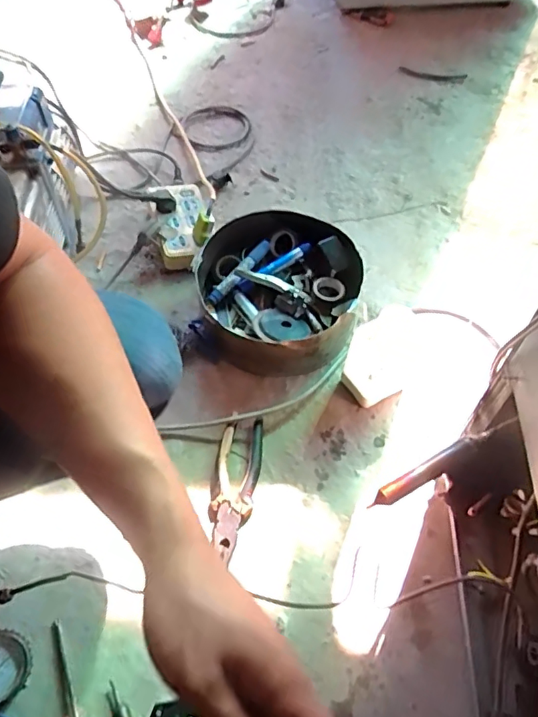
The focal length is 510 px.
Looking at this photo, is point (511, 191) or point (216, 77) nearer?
point (511, 191)

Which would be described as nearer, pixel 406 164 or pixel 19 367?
pixel 19 367

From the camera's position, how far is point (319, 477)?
662 millimetres

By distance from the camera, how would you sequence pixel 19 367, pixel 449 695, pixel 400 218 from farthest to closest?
pixel 400 218, pixel 449 695, pixel 19 367

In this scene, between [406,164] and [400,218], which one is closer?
[400,218]

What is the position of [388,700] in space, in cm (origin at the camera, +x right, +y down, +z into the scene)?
(11.9, 34.1, 53.9)

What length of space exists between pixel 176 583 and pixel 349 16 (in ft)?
5.004

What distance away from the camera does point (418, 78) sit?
1.165m

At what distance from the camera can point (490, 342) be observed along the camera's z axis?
785 mm

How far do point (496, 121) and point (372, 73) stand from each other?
325 millimetres

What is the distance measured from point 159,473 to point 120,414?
4.7 cm

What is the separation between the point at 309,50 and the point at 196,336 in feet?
3.118

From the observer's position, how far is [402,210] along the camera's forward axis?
943 millimetres

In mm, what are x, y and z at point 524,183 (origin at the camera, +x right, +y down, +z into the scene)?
(482, -333, 962)

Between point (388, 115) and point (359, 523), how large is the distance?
87.8 centimetres

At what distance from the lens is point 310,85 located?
3.958 feet

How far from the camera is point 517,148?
102.4cm

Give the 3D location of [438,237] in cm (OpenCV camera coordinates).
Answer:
(29.8, -21.6, 90.0)

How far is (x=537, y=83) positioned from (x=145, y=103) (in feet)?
3.016

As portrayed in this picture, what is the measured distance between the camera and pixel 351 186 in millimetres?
966

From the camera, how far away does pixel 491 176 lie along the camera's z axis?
979 mm

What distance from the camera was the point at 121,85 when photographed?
1.220 m

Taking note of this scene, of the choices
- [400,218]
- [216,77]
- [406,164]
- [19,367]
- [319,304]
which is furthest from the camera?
[216,77]
